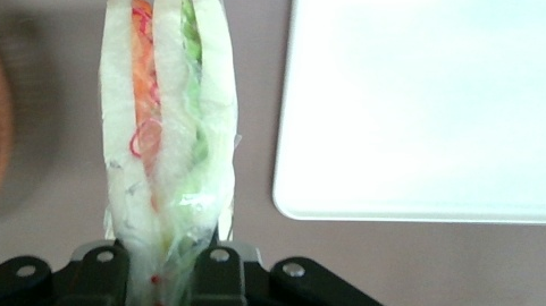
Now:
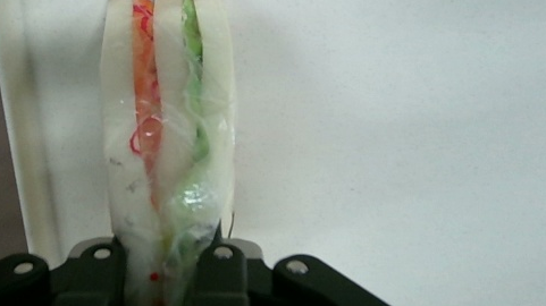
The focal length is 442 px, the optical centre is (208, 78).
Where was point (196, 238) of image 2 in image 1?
moved
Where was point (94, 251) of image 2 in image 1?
on the gripper
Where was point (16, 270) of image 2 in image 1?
on the gripper
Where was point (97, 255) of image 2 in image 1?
on the gripper
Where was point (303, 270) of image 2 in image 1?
on the gripper
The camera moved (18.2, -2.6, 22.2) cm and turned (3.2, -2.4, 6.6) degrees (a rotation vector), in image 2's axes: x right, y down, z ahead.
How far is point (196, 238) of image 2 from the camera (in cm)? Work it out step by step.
Match in image 1: it moved, so can't triangulate
Depth ≈ 12.0 cm
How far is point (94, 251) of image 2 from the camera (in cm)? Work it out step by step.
Match in image 1: it moves with the camera, so can't triangulate
Depth ≈ 11.9 cm
